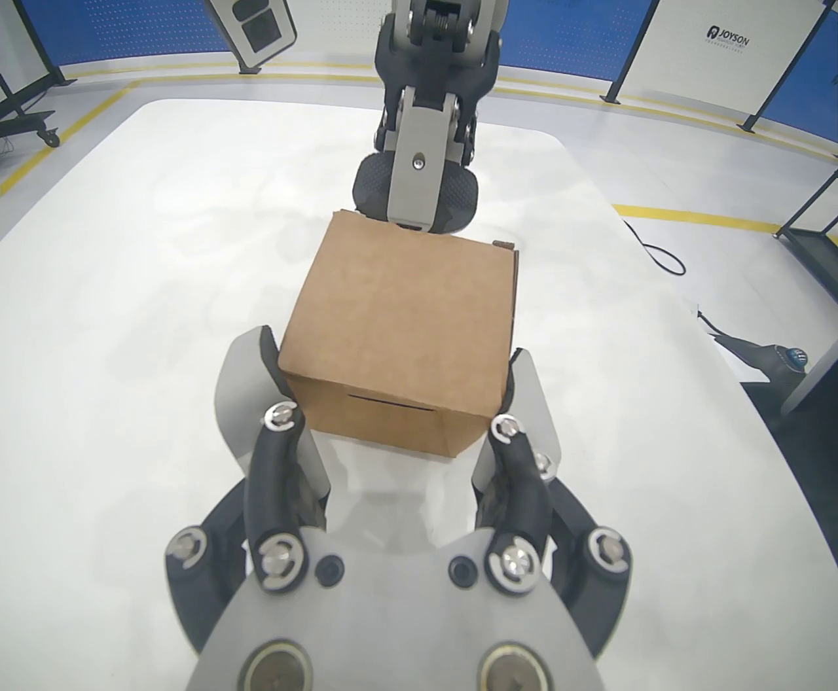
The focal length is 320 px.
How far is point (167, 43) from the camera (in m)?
2.06
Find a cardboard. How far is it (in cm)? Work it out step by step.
Pixel: (394, 351)
Edge pixels: (293, 311), (507, 361)
Apparent span = √((507 - 293)² + (361 - 311)²) = 220 px
Real span ≈ 7.9 cm
Depth = focal length × real span / apparent span = 320 × 7.9 / 220 = 11.5 cm
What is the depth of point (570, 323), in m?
0.24
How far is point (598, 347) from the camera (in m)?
0.23
